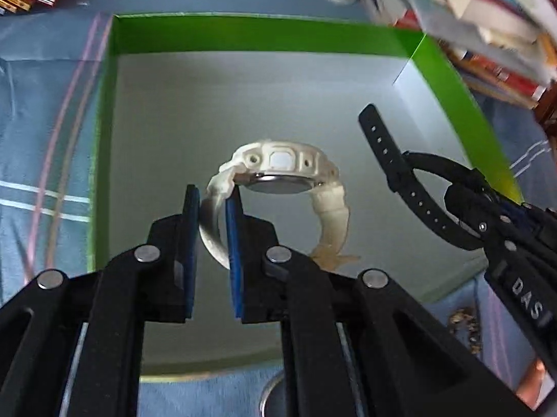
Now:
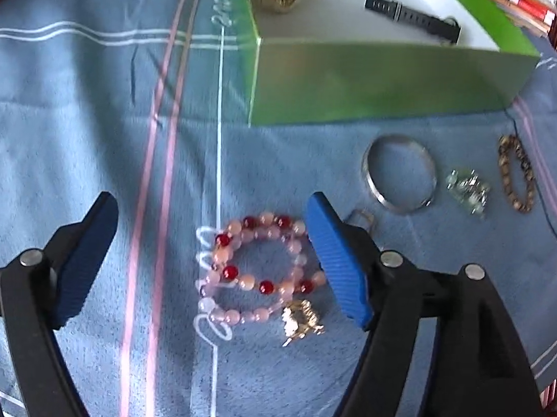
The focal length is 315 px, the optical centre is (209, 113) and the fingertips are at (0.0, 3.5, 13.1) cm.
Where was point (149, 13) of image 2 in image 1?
[18, 145]
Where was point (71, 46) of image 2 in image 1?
out of view
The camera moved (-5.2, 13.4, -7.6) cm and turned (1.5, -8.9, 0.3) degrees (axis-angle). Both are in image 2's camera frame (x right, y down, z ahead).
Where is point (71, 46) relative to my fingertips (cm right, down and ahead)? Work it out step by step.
Match in image 1: out of view, so can't triangulate
Estimated depth ≈ 26.8 cm
Right of the camera ≈ -12.9 cm
Down from the camera ≈ -6.3 cm
Offset = (right, down, depth) - fingertips = (-12.9, -6.3, 26.8) - (0.0, 3.5, 13.1) = (-12.9, -9.8, 13.7) cm
If I closed now, would that point be between the fingertips? no
